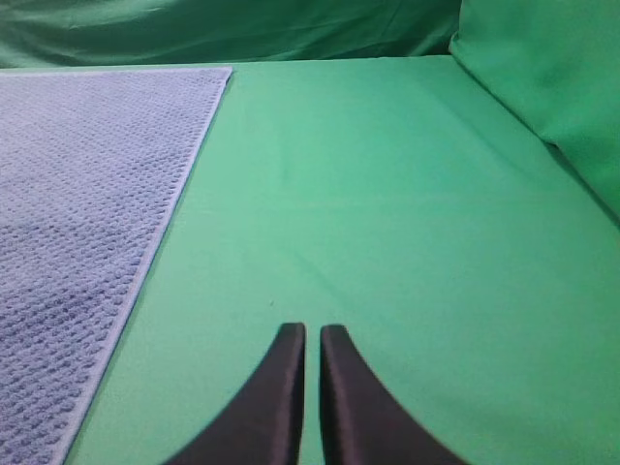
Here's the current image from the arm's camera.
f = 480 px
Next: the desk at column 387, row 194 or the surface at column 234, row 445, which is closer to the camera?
The surface at column 234, row 445.
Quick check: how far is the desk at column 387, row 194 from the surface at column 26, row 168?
33 centimetres.
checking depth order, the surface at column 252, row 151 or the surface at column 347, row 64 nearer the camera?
The surface at column 252, row 151.
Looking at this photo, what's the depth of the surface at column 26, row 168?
45 centimetres.
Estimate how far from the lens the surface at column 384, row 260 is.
34 centimetres.
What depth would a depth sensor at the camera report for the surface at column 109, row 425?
24 centimetres.
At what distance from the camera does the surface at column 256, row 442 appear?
7 centimetres.
